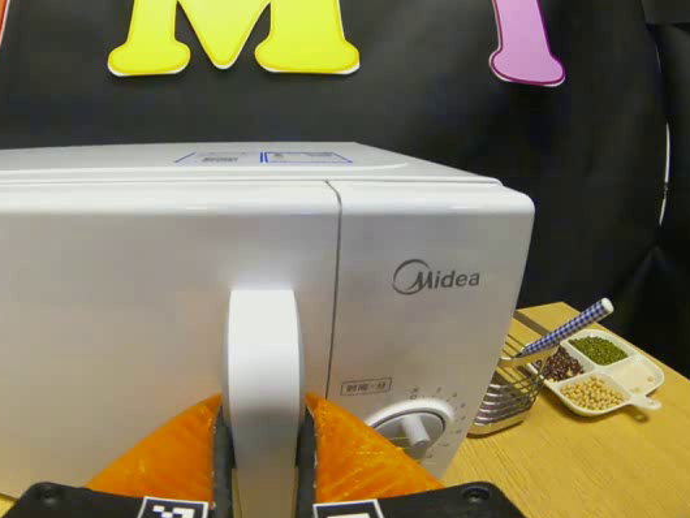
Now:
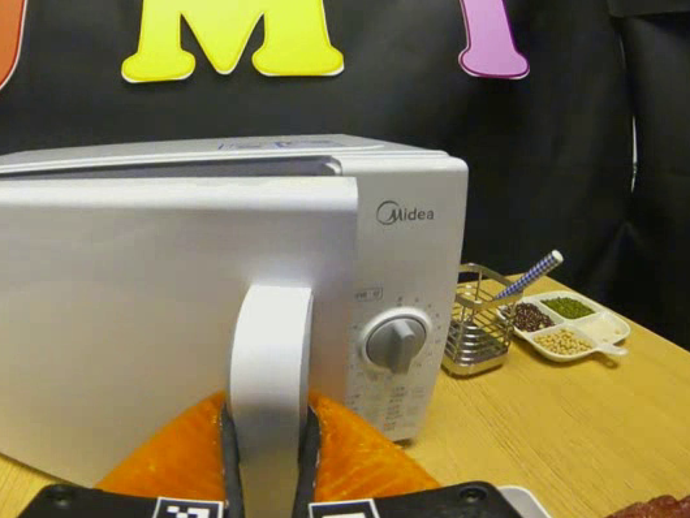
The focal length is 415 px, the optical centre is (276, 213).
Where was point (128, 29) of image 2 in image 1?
[118, 17]
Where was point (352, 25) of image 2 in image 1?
[369, 18]
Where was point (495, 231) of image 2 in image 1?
hidden
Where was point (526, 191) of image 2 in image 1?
[554, 211]
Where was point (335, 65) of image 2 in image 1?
[349, 63]
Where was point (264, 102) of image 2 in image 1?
[267, 101]
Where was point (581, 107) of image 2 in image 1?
[614, 120]
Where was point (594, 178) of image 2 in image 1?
[625, 198]
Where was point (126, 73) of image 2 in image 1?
[113, 65]
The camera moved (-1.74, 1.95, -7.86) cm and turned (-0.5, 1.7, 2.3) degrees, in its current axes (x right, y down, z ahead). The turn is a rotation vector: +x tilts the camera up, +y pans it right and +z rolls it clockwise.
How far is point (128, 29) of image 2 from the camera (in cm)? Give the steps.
In image 1: (118, 17)
Lens distortion: too large to triangulate
Estimated depth ≈ 58.0 cm
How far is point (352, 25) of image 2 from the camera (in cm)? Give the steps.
In image 1: (369, 18)
Lens distortion: too large to triangulate
Estimated depth ≈ 63.8 cm
